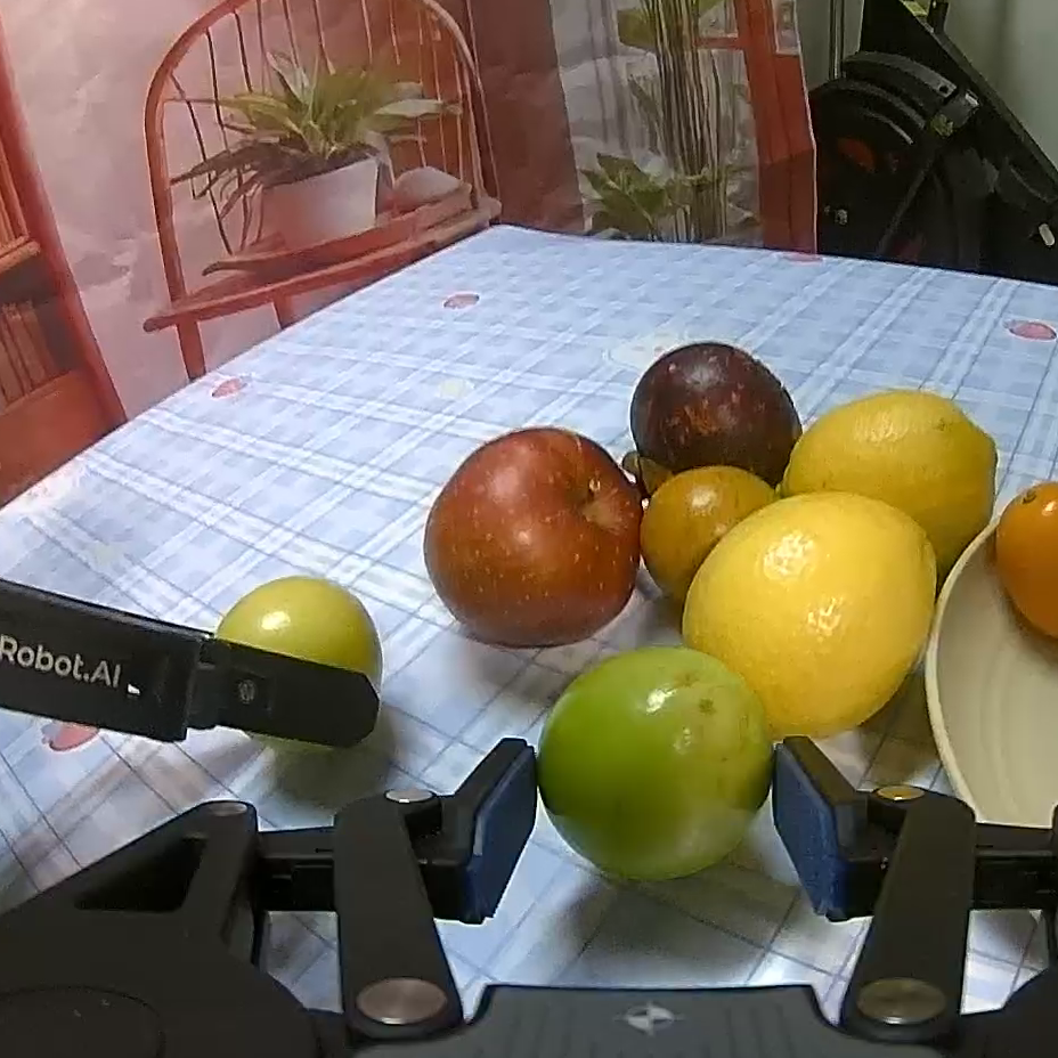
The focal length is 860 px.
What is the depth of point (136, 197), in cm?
78.0
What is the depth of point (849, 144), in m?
1.233
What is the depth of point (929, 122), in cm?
107.3
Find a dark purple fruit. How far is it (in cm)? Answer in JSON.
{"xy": [709, 404], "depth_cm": 25.7}
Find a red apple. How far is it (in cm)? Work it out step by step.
Location: (531, 528)
Opposite edges: (527, 645), (538, 429)
Span in the image = √((538 - 527)² + (645 - 429)²) = 216 px
Real span ≈ 6.0 cm
Distance from the camera = focal length · real span / span in the image = 860 · 6.0 / 216 = 23.9 cm
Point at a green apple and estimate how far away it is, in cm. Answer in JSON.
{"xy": [652, 764], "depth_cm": 13.4}
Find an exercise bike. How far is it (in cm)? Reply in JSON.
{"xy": [930, 172], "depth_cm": 112.1}
